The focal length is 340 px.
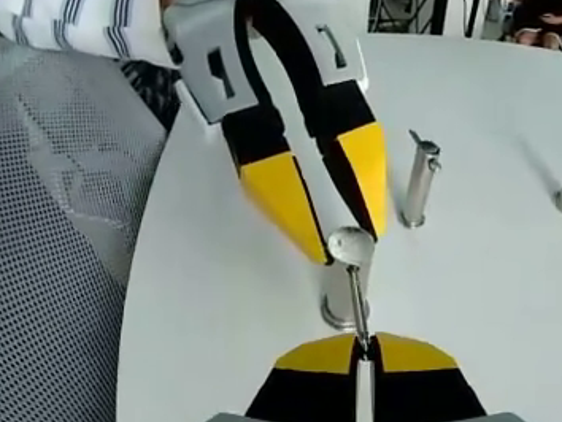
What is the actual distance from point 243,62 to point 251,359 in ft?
0.471

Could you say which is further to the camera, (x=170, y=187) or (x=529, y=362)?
(x=170, y=187)

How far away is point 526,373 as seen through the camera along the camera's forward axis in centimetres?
13.2

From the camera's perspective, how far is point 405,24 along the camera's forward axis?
6.695 ft

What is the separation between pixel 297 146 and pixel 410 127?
0.108 m

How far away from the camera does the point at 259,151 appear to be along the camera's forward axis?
0.406 feet

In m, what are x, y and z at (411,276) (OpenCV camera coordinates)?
(0.077, 0.041, 0.188)

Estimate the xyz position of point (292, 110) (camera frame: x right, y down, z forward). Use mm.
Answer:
(10, -99, 323)

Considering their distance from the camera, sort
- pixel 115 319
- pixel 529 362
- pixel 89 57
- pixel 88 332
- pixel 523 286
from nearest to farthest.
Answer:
pixel 529 362, pixel 523 286, pixel 88 332, pixel 115 319, pixel 89 57

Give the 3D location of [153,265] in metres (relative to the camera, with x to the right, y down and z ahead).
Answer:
(-0.087, 0.037, 0.213)

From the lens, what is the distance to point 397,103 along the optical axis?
1.048 feet

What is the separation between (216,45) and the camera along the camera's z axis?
12.8cm

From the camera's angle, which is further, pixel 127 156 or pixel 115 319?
pixel 127 156

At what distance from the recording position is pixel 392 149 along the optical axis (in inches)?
10.57

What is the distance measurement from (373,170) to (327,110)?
0.102 feet

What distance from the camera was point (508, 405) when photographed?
4.87 inches

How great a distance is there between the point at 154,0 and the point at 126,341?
0.198 m

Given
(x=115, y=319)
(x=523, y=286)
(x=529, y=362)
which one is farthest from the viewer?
(x=115, y=319)

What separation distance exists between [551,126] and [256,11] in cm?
34.5

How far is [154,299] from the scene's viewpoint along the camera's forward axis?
19.6 cm

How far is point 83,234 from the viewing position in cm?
21.8

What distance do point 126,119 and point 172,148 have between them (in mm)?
53

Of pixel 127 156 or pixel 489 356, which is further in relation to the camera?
pixel 127 156
